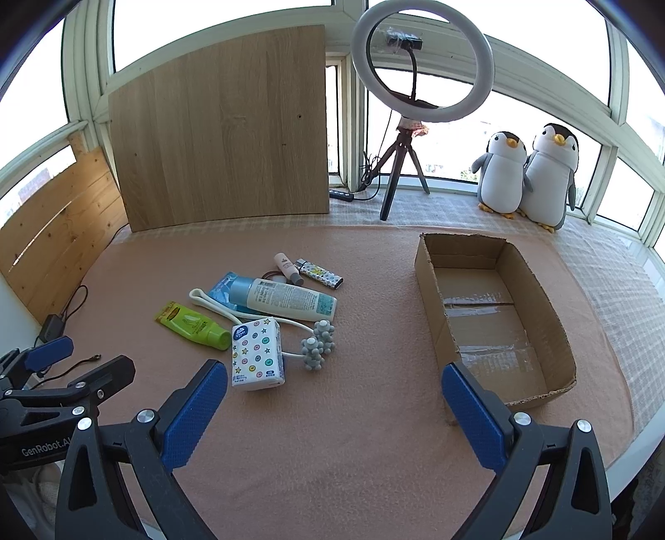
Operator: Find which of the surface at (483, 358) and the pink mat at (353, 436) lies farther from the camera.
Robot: The surface at (483, 358)
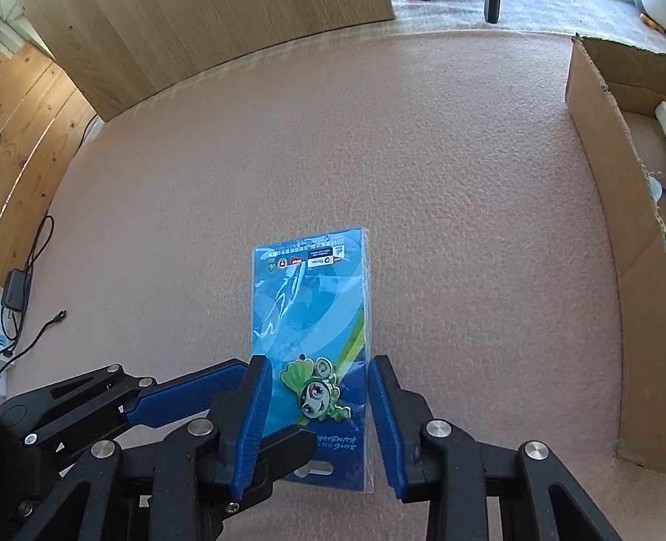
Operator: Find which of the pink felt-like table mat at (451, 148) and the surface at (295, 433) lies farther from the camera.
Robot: The pink felt-like table mat at (451, 148)
